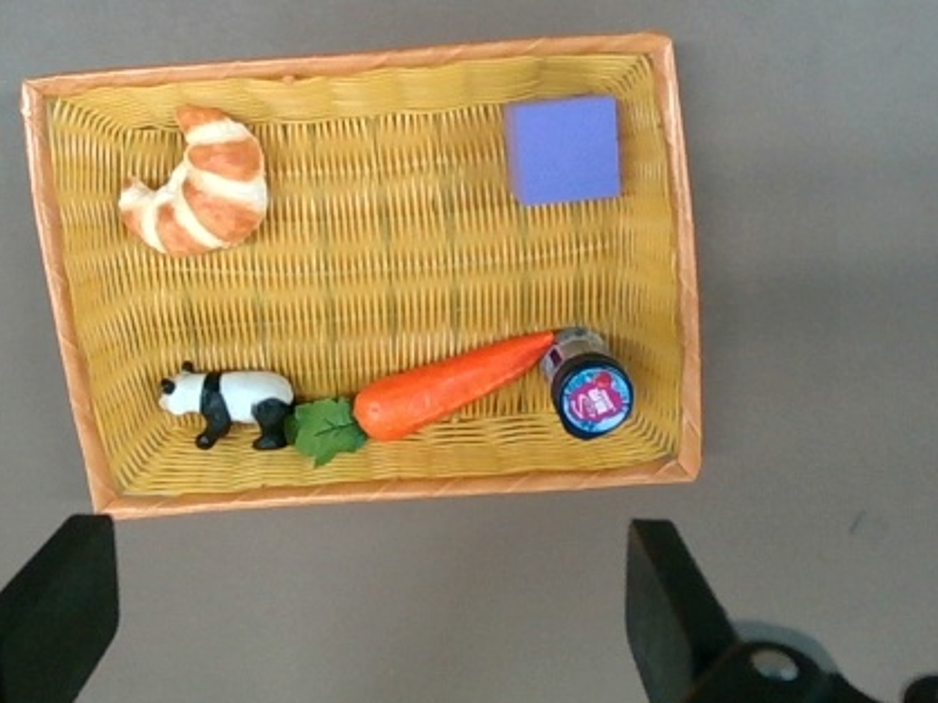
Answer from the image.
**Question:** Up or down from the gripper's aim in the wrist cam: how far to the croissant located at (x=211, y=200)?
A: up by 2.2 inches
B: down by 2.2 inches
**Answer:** A

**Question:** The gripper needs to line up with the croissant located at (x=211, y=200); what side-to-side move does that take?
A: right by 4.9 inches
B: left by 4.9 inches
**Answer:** B

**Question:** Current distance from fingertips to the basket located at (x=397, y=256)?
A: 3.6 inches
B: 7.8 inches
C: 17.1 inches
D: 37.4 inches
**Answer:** C

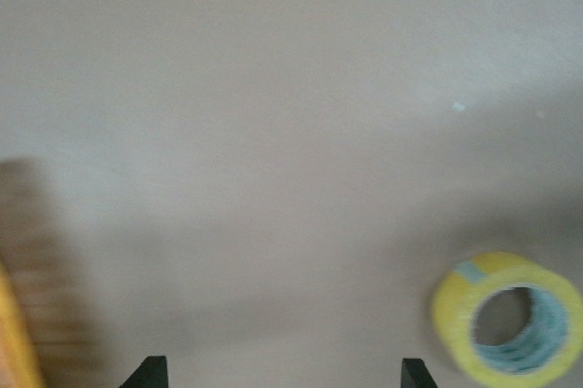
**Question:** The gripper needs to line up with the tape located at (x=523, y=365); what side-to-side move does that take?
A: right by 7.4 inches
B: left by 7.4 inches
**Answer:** A

